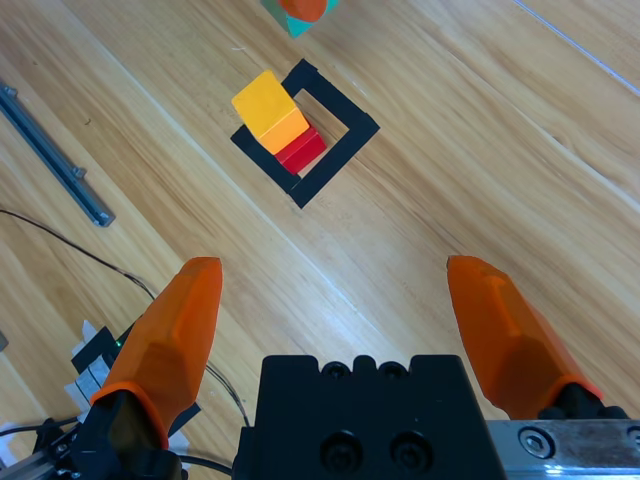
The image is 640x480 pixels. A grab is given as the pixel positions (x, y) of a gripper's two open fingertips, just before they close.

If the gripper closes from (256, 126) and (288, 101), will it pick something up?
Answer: No

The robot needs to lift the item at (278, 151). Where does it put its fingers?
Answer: [[250, 147], [307, 99]]

